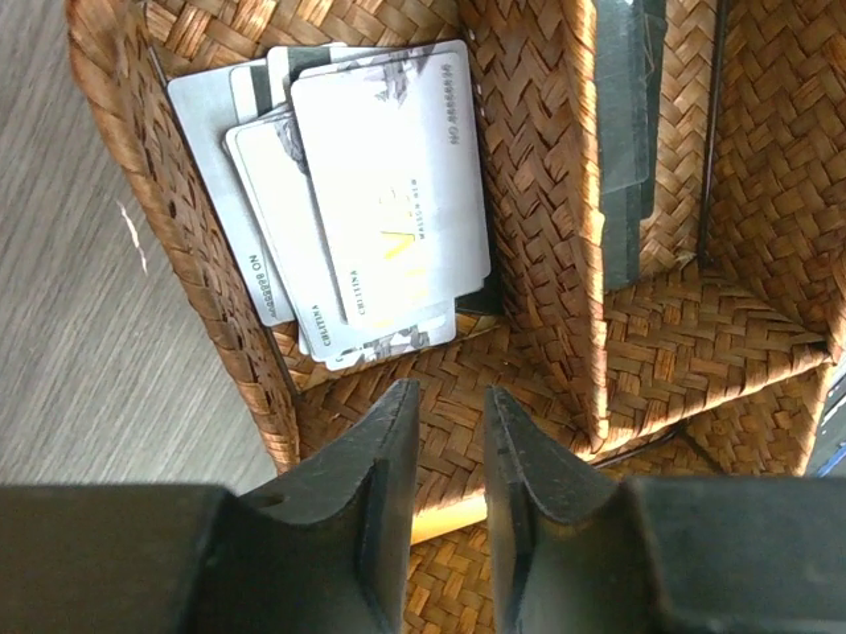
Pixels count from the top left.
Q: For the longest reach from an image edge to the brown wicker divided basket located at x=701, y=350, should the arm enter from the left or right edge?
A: Left.
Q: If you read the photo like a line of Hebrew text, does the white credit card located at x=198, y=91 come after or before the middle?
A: After.
